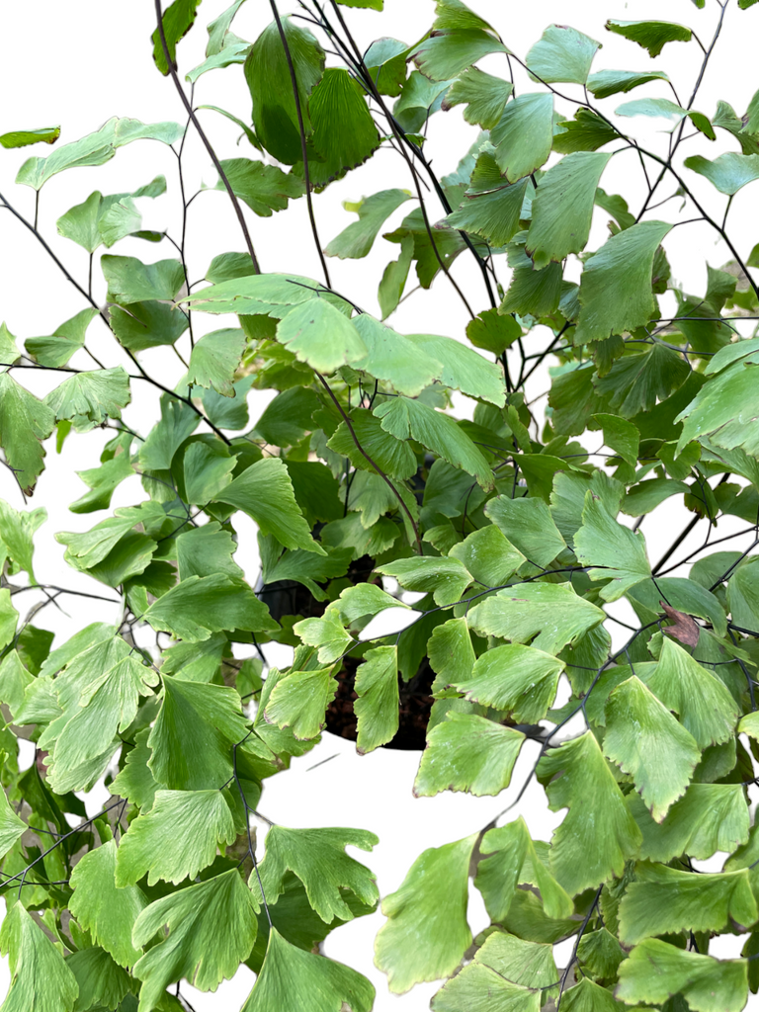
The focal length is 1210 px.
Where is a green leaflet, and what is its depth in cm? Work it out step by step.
Pixel: (95, 149)
Opposite edges: (16, 177), (178, 125)
Apparent size = sqrt((178 - 16)^2 + (177 - 125)^2) = 170 px
Physical size ≈ 6.9 cm
Distance from the camera = focal length * physical size / apparent size = 1210 * 6.9 / 170 = 49.1 cm
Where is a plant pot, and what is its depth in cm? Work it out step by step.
Pixel: (345, 677)
Opposite edges: (287, 580), (422, 748)
Apparent size = sqrt((422 - 287)^2 + (748 - 580)^2) = 216 px
Physical size ≈ 10.2 cm
Distance from the camera = focal length * physical size / apparent size = 1210 * 10.2 / 216 = 57.1 cm
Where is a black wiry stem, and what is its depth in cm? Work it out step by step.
Pixel: (372, 462)
Opposite edges: (317, 373), (422, 554)
Apparent size = sqrt((422 - 317)^2 + (554 - 373)^2) = 209 px
Physical size ≈ 7.6 cm
Distance from the camera = focal length * physical size / apparent size = 1210 * 7.6 / 209 = 44.0 cm
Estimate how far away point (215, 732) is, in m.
0.434
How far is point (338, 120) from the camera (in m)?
0.472
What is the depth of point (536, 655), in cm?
38.1
